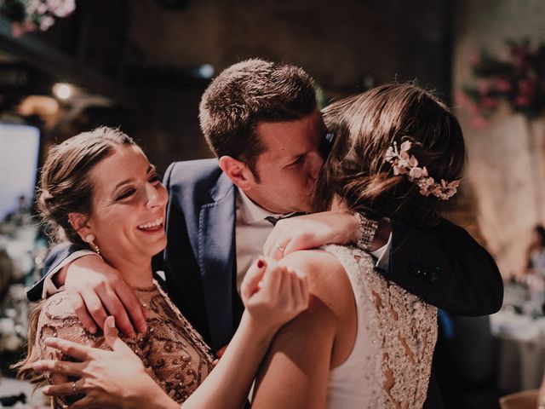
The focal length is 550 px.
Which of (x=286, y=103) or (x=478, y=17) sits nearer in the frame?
(x=286, y=103)

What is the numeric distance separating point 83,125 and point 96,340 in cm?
911

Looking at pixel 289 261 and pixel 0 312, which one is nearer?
pixel 289 261

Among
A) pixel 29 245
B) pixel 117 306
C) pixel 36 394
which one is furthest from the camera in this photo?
pixel 29 245

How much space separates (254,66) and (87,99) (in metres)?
7.63

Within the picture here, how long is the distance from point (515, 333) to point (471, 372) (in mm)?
582

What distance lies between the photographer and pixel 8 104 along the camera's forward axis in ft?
22.2

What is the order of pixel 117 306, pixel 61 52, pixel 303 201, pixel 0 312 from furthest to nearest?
pixel 61 52
pixel 0 312
pixel 303 201
pixel 117 306

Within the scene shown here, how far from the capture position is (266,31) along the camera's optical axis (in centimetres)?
974

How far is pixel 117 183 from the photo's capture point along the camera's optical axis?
5.37 feet

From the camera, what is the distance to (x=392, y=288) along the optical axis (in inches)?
48.1

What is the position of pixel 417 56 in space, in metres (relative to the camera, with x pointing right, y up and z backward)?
(2.48, 2.52, -9.36)

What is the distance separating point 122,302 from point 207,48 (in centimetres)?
904

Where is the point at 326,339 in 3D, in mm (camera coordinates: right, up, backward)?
(105, -263, -1070)

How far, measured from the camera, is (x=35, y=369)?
1351 mm

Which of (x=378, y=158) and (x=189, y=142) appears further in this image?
(x=189, y=142)

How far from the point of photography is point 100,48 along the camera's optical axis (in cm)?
895

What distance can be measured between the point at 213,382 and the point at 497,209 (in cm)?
679

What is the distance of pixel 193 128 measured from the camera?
1009cm

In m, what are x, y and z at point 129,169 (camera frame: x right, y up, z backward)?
(-0.43, 0.10, -1.66)

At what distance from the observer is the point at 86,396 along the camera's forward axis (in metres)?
1.28

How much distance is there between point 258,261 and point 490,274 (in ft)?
2.25

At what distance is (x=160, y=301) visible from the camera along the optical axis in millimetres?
1700
